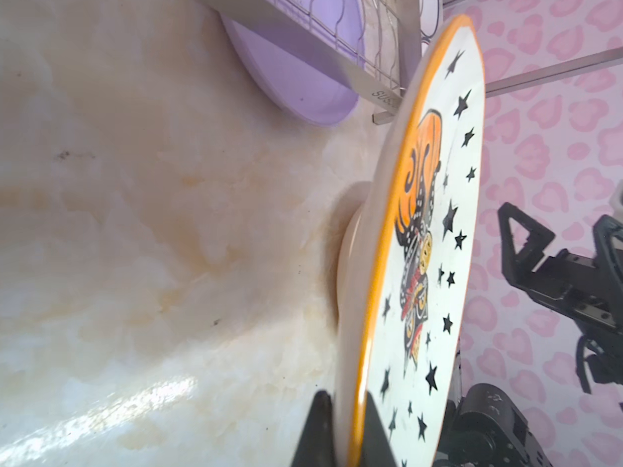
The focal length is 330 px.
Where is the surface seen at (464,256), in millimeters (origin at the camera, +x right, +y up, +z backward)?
(104, -15, -218)

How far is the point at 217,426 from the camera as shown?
0.790 feet

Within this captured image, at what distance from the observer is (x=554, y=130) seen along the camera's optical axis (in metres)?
0.629

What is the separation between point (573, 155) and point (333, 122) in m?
0.577

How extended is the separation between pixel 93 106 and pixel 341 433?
19.5cm

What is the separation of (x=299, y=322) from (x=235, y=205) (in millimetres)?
120

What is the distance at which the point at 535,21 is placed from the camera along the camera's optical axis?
2.113 feet

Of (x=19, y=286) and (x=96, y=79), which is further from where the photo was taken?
(x=96, y=79)

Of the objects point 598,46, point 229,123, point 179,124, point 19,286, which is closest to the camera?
point 19,286

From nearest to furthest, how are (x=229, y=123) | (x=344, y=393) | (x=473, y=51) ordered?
(x=344, y=393)
(x=473, y=51)
(x=229, y=123)

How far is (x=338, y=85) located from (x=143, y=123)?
20.6 centimetres

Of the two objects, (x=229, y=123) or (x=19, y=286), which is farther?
(x=229, y=123)

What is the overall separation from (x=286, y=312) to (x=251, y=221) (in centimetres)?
8.3

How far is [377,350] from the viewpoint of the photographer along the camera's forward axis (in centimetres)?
11.3

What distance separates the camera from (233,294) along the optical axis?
0.253 metres

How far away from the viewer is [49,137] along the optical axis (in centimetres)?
17.2

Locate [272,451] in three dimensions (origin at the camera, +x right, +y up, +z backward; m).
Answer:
(-0.030, -0.165, -0.282)

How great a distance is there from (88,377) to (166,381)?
1.70 inches

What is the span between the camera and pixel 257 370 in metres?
0.271

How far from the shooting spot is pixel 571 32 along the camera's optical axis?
1.993 feet

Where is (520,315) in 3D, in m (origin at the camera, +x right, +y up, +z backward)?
(0.438, -0.159, -0.667)

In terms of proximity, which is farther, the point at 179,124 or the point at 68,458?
the point at 179,124

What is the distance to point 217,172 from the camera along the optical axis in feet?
0.798
